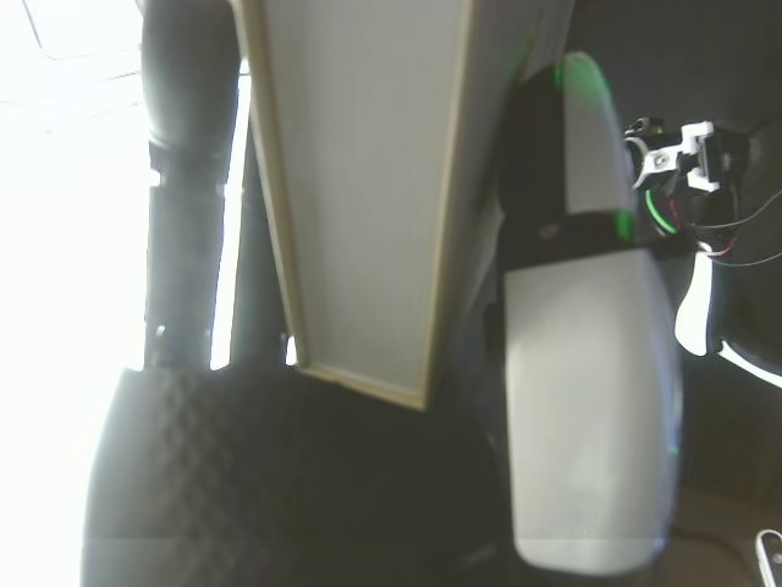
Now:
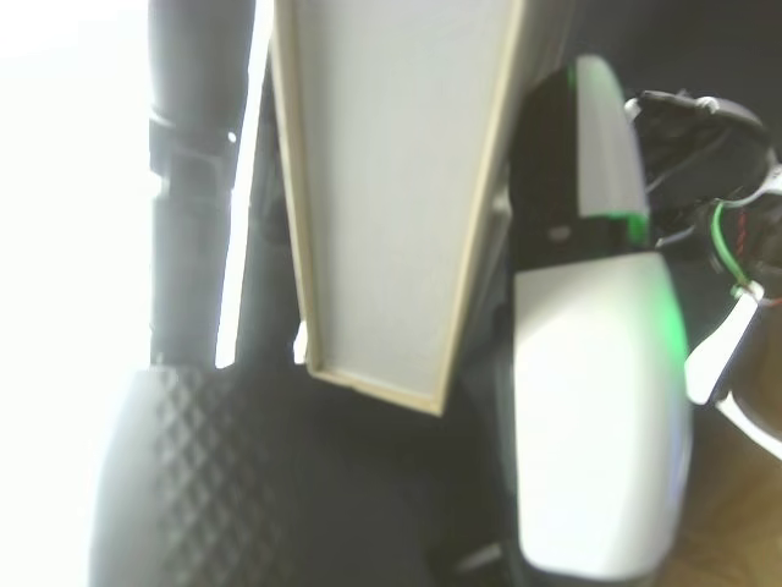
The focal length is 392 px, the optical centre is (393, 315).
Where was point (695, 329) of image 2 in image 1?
[672, 292]
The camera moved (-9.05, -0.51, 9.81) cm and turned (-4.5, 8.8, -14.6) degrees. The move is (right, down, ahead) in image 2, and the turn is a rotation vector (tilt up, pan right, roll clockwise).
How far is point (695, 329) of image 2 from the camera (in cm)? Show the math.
Same point in image 1: (672, 292)
Lens distortion: too large to triangulate
Estimated depth ≈ 51.1 cm
